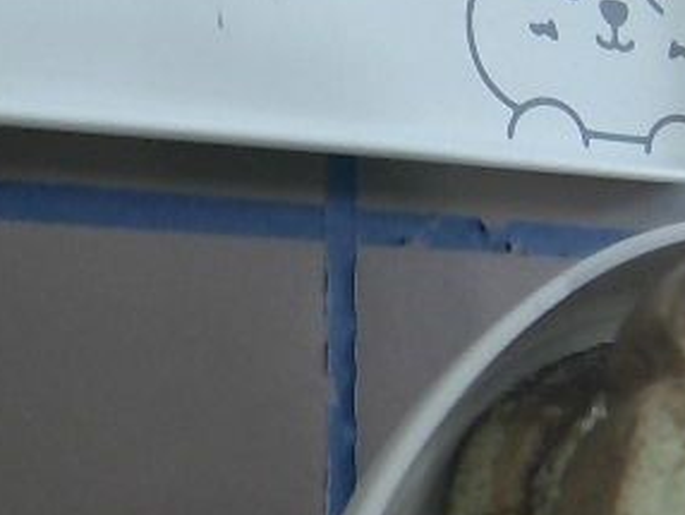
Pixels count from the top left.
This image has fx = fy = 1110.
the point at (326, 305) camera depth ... 302 mm
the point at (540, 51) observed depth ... 348 mm
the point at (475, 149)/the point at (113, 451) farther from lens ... The point at (475, 149)
